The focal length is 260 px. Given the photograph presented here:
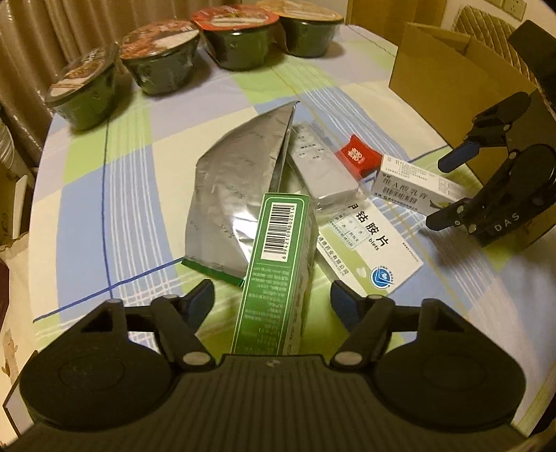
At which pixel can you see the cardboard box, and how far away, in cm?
(448, 70), 23.7 cm

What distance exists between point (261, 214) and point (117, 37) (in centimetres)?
134.2

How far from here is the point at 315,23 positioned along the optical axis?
33.2 cm

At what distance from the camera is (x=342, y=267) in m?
0.192

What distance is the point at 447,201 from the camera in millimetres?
211

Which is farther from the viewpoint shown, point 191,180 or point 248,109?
point 248,109

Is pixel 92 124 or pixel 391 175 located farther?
pixel 92 124

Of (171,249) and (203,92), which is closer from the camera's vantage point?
(171,249)

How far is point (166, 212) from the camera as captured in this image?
0.247 meters

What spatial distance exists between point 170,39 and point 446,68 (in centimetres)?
39.3

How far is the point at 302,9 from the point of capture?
36.3 cm

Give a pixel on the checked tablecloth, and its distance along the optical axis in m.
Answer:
[138, 173], 0.274 m

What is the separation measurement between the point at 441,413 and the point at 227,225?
17.1 centimetres

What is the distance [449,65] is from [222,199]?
32.7 cm

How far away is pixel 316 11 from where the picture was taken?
0.357 m

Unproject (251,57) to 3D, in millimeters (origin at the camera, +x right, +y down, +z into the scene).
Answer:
(-35, -268, 362)

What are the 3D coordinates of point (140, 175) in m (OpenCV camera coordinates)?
(-0.155, -0.054, 0.272)

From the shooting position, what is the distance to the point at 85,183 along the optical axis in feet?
0.884

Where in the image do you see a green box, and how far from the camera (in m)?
(276,271), 0.146 m

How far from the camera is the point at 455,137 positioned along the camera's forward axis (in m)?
0.281
